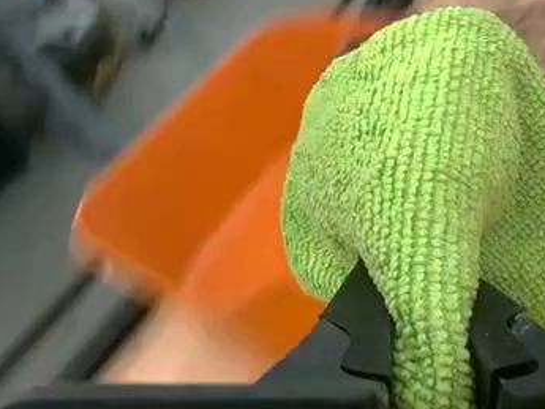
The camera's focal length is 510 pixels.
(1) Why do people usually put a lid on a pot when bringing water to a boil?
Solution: A lid traps heat and steam, so the water boils sooner and uses less energy.
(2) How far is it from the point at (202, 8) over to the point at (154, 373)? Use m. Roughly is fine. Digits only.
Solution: 2.7
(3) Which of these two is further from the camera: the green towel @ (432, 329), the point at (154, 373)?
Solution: point at (154, 373)
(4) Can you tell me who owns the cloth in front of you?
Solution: I can't tell who owns the cloth just from looking at it.
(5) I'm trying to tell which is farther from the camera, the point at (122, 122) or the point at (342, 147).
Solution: point at (122, 122)
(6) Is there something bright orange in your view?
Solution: Yes, there is.
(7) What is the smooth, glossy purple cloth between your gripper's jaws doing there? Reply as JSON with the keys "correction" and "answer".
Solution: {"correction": "The cloth is green and has a bumpy, ribbed texture, not smooth, glossy purple.", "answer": "It appears to be held between the jaws."}
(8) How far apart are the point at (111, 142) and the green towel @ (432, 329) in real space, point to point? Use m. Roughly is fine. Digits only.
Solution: 2.3
